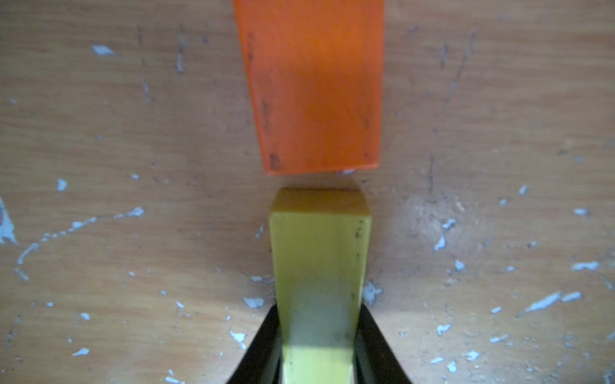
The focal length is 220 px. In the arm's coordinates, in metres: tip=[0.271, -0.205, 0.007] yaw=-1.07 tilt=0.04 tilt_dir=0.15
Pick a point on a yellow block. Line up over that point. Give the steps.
Yellow block: at (312, 333)
Spot straight below the gripper: (315, 316)
Offset right in the image ~ -0.001 m
Offset up in the image ~ 0.011 m (as if seen from straight overhead; perspective puts the point's pixel below the landing spot)
Image right, in the arm's axes = (cos(yaw), sin(yaw)) = (cos(-1.07), sin(-1.07)) = (0.480, -0.877)
Image up, in the arm's axes = (-sin(yaw), cos(yaw)) = (0.877, 0.480)
Move = offset right * image right + offset up * image up = -0.001 * (0.480, -0.877) + 0.011 * (0.877, 0.480) = (0.009, 0.006) m
Goal = tip + move = (0.271, -0.205) + (0.009, 0.006) = (0.280, -0.199) m
Length of the move = sqrt(0.009**2 + 0.006**2) = 0.011 m
Lined up before the move (within 0.02 m)? 0.011 < 0.02, so yes
